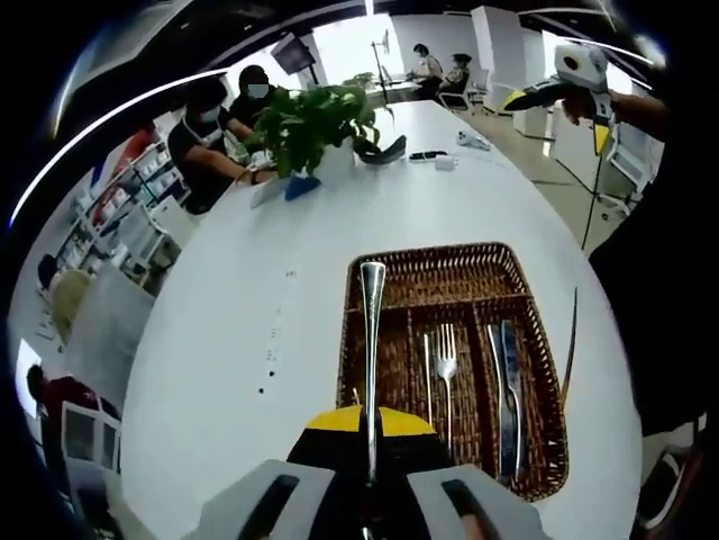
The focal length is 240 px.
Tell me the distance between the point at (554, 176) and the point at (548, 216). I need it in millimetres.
2166
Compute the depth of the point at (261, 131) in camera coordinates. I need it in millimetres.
460
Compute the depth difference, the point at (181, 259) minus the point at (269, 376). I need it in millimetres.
299
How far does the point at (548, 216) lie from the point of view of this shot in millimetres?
401
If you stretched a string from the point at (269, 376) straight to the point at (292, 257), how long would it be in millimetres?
243
